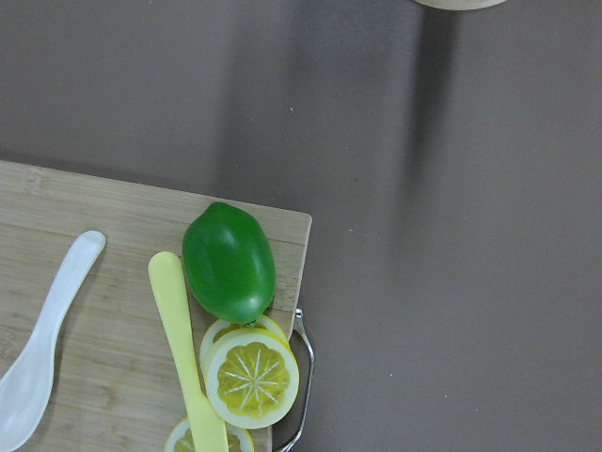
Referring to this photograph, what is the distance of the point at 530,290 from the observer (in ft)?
0.959

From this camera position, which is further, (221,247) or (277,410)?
(277,410)

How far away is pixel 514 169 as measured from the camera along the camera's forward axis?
0.292 metres

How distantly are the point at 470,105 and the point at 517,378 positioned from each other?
0.611 ft

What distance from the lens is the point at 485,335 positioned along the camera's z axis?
29.4cm

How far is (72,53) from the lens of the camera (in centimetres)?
30.4

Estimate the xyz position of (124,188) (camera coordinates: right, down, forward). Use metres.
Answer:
(-0.118, -0.024, 0.289)

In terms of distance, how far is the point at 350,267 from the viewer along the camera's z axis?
297 millimetres

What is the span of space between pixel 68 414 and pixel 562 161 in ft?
1.226

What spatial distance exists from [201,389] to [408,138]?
0.214 metres

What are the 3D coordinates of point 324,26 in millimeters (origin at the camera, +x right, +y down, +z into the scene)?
(16, -135, 297)

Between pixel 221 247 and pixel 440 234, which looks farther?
pixel 440 234

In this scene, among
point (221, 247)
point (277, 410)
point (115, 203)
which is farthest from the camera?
point (115, 203)

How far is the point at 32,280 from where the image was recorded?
11.53 inches

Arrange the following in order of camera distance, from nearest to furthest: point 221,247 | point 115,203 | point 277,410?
point 221,247 → point 277,410 → point 115,203

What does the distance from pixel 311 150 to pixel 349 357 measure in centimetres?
14.4

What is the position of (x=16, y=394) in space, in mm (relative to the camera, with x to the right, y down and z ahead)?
(-189, 112, 286)

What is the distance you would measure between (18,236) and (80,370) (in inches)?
3.91

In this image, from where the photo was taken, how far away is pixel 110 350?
291 mm

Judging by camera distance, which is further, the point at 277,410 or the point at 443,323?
the point at 443,323

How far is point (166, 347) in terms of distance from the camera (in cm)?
28.8

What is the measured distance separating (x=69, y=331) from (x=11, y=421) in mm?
69

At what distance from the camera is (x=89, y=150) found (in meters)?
0.304
